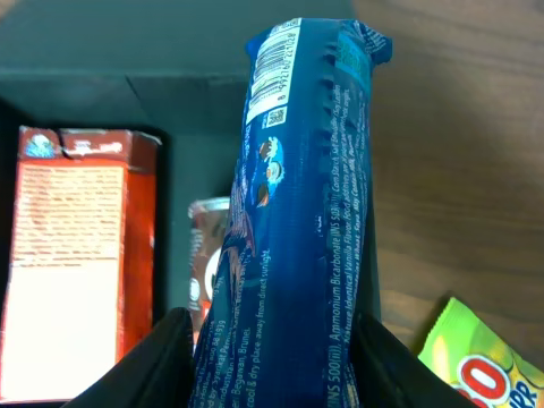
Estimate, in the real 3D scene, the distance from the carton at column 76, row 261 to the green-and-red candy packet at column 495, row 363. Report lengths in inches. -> 9.7 in
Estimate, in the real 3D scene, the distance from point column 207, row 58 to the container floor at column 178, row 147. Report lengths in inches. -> 3.2 in
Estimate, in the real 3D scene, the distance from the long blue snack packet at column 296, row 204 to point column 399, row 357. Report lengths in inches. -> 1.5 in
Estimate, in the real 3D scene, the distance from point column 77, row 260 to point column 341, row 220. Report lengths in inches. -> 6.2 in
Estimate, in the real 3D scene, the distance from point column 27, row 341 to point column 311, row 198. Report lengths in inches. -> 6.9 in
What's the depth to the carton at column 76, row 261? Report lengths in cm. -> 18.8 cm
